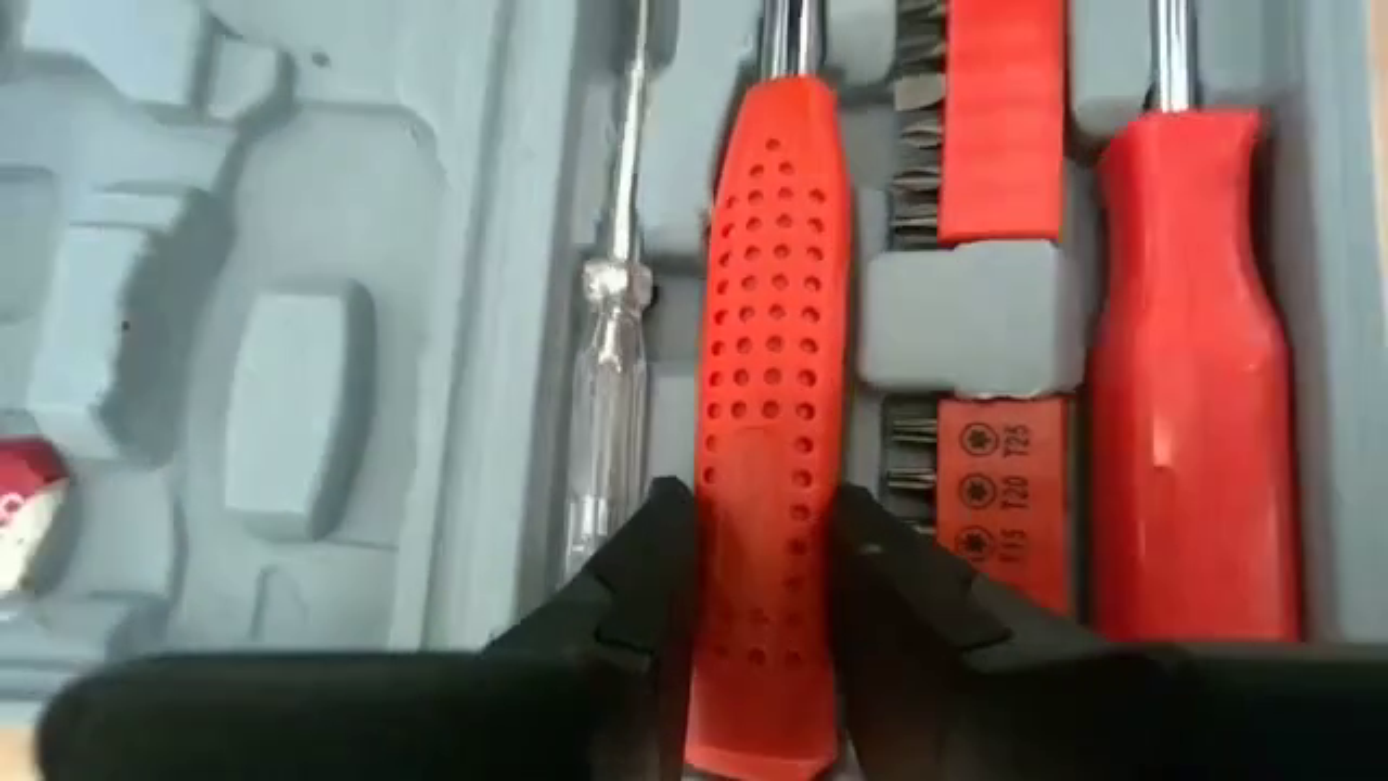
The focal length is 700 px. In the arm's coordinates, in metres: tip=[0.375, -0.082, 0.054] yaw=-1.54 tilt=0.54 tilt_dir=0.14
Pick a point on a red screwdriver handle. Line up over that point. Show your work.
Red screwdriver handle: at (760, 391)
Where the gripper would land: (764, 519)
Error right in the image ≈ 0.000 m
Error up in the image ≈ 0.019 m
Image right, in the arm's axes = (cos(yaw), sin(yaw)) = (cos(-1.54), sin(-1.54)) = (0.031, -1.000)
Image up, in the arm's axes = (-sin(yaw), cos(yaw)) = (1.000, 0.031)
Move = error right × image right + error up × image up = 0.000 × (0.031, -1.000) + 0.019 × (1.000, 0.031) = (0.019, 0.001) m
Target = tip + move = (0.375, -0.082) + (0.019, 0.001) = (0.394, -0.081) m
Length of the move = √(0.019² + 0.001²) = 0.019 m
Already lined up (within 0.02 m)? 0.019 < 0.02, so yes
